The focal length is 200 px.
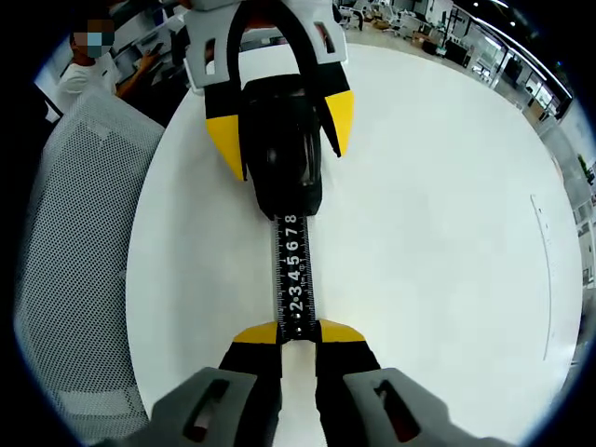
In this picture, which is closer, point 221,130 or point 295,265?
point 221,130

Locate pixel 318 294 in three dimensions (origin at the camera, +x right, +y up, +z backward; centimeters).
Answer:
(1.2, -4.5, -13.1)

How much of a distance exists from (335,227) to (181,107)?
0.302 meters

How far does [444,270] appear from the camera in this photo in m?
0.129

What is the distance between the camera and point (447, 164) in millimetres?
165

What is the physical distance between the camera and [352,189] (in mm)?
157

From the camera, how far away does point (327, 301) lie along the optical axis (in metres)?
0.129

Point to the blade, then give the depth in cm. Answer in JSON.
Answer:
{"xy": [295, 276], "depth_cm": 12.5}

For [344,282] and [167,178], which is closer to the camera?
[344,282]

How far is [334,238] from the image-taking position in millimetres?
144

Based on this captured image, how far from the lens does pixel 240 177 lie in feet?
0.413

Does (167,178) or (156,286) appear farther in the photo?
(167,178)

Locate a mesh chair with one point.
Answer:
(79, 224)

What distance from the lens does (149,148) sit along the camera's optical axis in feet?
0.649

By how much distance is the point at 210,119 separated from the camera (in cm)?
9.7

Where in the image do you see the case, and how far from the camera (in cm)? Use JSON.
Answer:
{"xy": [284, 154], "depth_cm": 9.8}

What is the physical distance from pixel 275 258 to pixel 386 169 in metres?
0.126

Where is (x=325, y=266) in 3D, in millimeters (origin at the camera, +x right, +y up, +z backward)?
(18, -26, -137)

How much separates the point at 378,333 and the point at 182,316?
151 mm

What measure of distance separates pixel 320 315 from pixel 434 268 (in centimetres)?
9.8
